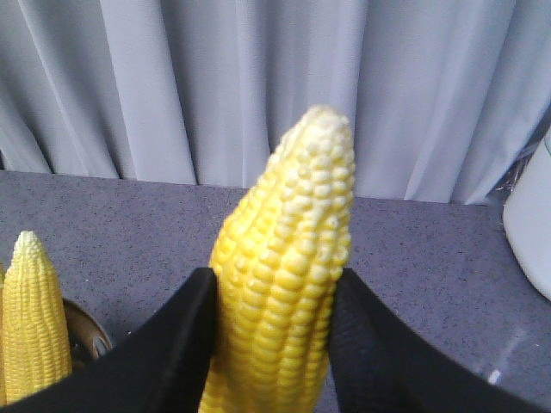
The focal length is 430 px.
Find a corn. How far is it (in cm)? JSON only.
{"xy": [281, 249], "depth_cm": 10.2}
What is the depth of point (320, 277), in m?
0.101
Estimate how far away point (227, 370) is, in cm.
11.4
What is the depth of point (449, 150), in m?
0.607
